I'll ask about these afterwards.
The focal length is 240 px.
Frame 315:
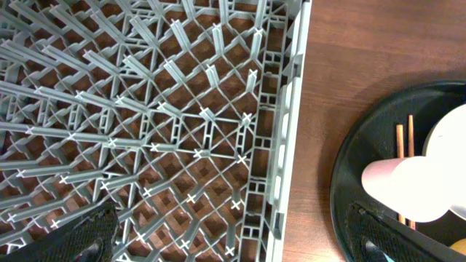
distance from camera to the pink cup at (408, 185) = 28 cm
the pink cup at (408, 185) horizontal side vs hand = Right
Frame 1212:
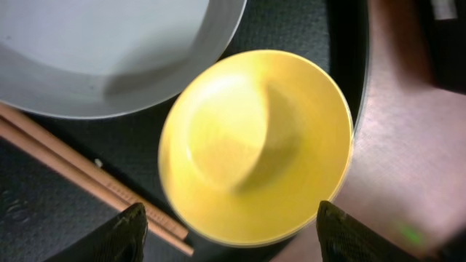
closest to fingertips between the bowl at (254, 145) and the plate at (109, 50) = The bowl
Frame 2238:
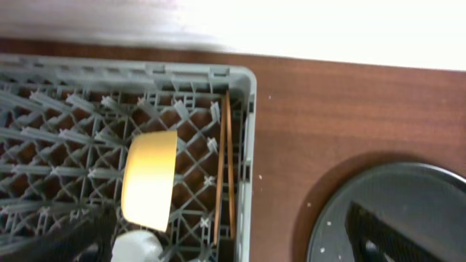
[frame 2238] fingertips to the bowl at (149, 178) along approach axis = 12 cm
